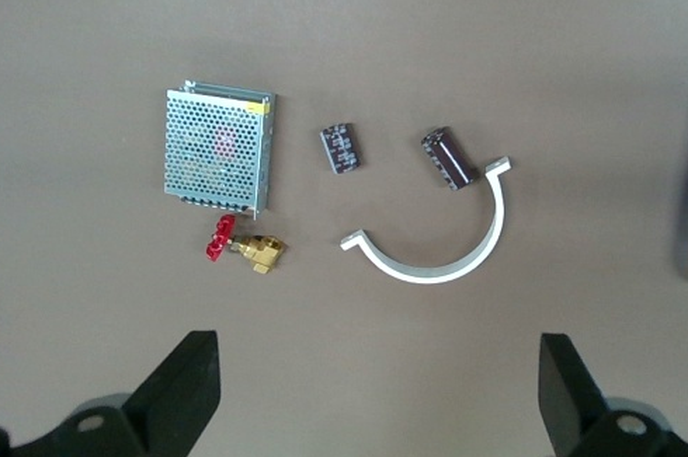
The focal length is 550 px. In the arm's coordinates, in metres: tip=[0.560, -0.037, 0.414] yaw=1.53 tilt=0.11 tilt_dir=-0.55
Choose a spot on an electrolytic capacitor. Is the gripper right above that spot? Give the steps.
Electrolytic capacitor: at (448, 159)
Going straight down, the gripper lands at: (424, 145)
Offset right in the image: about 0.025 m
Offset up in the image: about -0.013 m
Image right, in the arm's axes = (cos(yaw), sin(yaw)) = (cos(1.53), sin(1.53)) = (0.041, 0.999)
Image up, in the arm's axes = (-sin(yaw), cos(yaw)) = (-0.999, 0.041)
Move = offset right * image right + offset up * image up = 0.025 * (0.041, 0.999) + (-0.013) * (-0.999, 0.041) = (0.014, 0.024) m
Goal = tip + move = (0.560, -0.037) + (0.014, 0.024) = (0.574, -0.013) m
Length of the move = sqrt(0.014^2 + 0.024^2) = 0.028 m
Lined up (within 0.02 m)? 0.028 >= 0.02, so no
